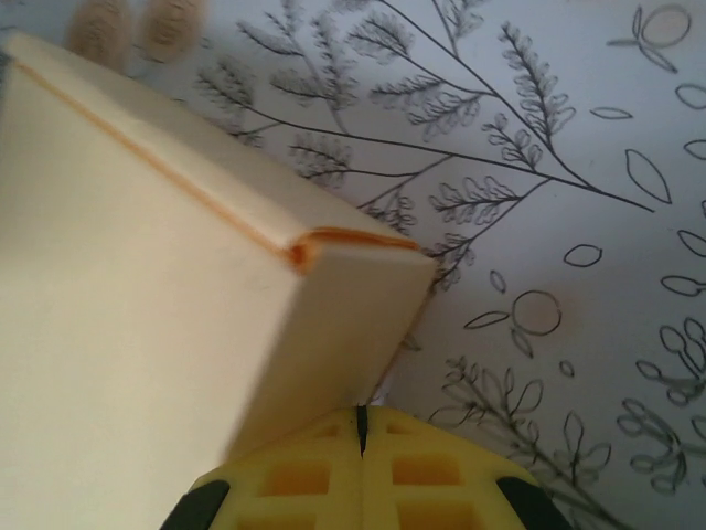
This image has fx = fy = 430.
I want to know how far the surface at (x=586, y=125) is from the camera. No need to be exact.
80 millimeters
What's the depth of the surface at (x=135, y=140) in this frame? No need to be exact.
77 millimeters
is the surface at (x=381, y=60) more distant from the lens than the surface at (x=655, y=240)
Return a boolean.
true
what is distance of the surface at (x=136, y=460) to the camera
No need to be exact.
80 millimeters
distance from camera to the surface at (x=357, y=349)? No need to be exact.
83 millimeters
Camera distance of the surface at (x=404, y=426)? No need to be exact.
80 millimeters
